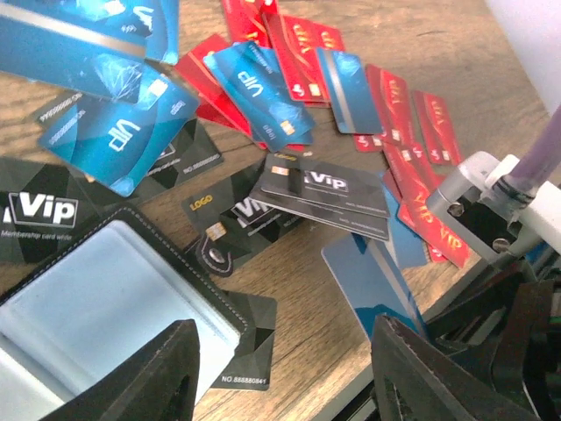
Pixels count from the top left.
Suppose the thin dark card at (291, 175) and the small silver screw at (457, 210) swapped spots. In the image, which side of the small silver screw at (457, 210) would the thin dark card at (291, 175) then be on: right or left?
right
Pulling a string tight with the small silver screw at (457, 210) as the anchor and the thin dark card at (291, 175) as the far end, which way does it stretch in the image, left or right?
left
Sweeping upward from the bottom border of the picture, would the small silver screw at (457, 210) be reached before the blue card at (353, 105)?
yes
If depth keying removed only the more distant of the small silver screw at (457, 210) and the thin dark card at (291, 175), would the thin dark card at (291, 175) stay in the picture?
no
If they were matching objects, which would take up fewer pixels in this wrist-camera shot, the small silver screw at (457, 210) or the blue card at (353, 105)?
the blue card
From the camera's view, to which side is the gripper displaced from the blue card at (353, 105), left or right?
left
